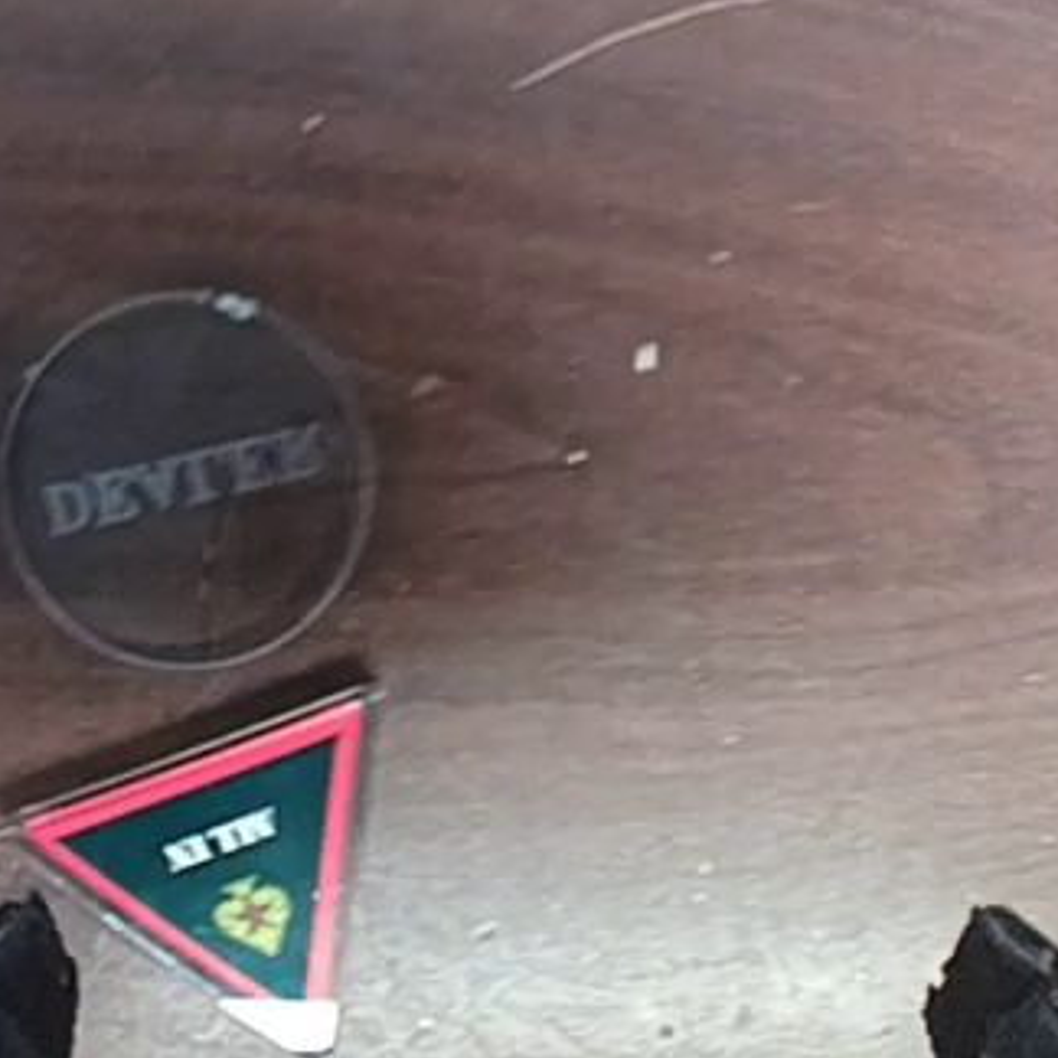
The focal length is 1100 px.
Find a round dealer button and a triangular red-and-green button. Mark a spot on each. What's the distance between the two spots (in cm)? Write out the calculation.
Round dealer button: at (184, 455), depth ≈ 17.7 cm
Triangular red-and-green button: at (220, 847), depth ≈ 17.1 cm
Gap across the image ≈ 6.6 cm
Depth gap = 17.7 - 17.1 = 0.6 cm
Straight-line distance = √(gap across the image² + depth gap²) = √(6.6² + 0.6²) = 6.6 cm
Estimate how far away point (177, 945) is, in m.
0.169
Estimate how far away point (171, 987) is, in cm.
16.9
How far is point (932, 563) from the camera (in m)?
0.200
